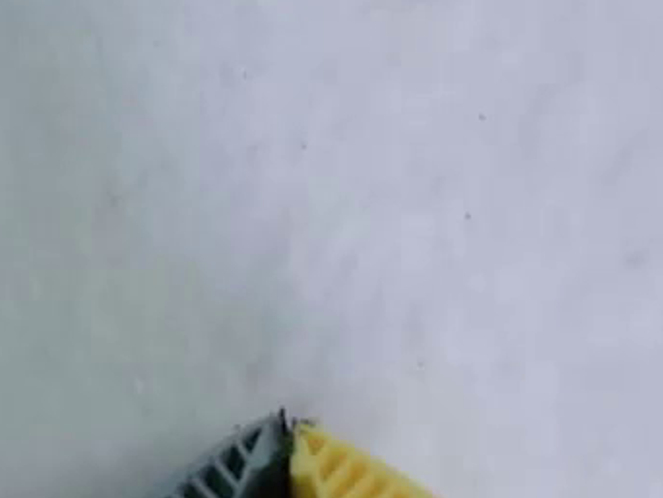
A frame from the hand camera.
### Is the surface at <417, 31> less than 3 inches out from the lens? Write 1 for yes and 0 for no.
0

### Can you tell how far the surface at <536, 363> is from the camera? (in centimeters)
The depth is 14.2 centimeters.

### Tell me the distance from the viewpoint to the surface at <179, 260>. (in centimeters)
Close to 15.2 centimeters.

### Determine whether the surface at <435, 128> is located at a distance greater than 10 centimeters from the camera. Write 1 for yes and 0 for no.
1

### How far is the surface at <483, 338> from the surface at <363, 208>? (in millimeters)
Roughly 30 millimeters.

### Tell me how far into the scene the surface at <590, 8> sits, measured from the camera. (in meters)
It's 0.154 meters away.

